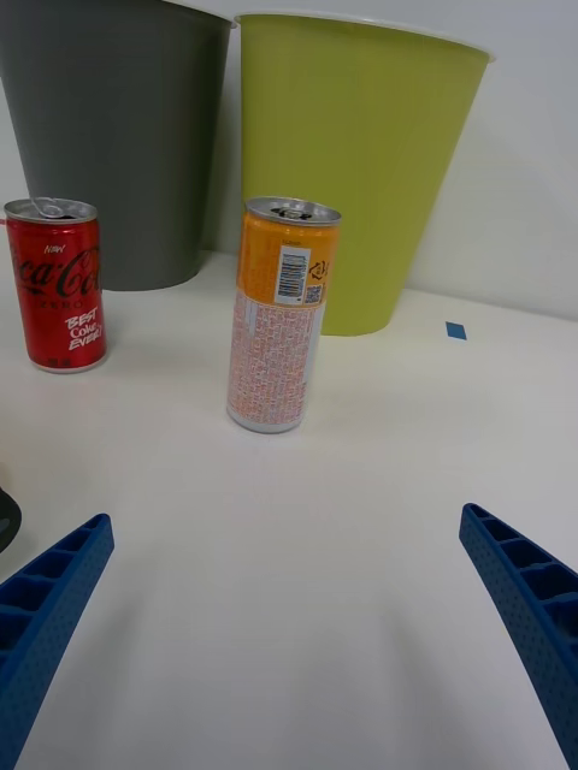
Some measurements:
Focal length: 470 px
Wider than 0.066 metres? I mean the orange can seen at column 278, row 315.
No
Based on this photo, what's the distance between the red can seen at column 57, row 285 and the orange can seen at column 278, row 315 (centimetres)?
About 14.3 centimetres
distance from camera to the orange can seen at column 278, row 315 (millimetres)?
About 251 millimetres
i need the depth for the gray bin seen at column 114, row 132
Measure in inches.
About 14.6 inches
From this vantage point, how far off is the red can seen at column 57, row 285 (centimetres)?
About 28.8 centimetres
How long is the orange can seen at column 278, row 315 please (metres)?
About 0.139 metres
